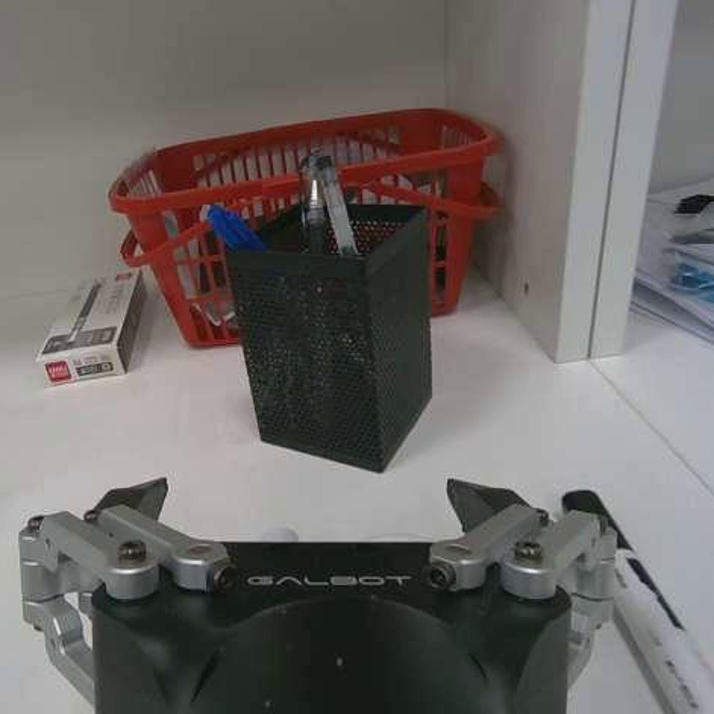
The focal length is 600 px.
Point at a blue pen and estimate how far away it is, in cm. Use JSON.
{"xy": [229, 231], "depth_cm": 25.8}
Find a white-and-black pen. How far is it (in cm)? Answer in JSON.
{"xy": [658, 625], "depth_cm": 18.7}
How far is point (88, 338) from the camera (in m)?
0.41
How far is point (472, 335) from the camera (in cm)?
38.2
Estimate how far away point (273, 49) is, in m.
0.47
